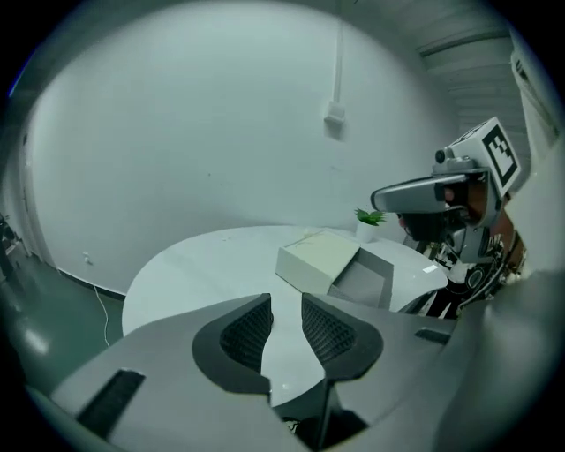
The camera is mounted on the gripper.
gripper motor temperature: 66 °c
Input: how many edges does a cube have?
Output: twelve edges
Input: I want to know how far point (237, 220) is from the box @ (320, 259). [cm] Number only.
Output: 46.0
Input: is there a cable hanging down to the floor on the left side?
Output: yes, there is
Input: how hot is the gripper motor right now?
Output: the gripper motor is at 66 °c.
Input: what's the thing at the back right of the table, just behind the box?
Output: it's a small green plant in a white pot.
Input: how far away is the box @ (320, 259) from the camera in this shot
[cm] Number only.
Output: 29.8
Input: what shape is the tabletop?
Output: the tabletop looks rounded, like a circle or an oval.
